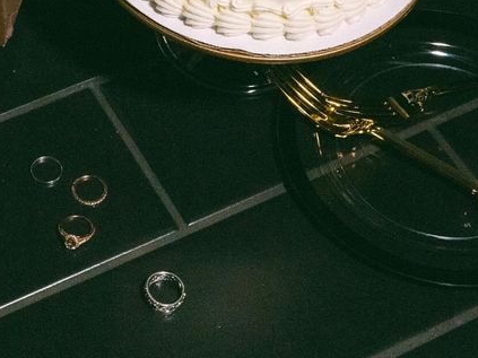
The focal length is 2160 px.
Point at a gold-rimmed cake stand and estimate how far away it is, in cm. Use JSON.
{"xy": [283, 46], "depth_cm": 115.3}
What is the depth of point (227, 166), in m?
1.269
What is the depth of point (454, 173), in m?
1.236
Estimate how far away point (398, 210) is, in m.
1.236
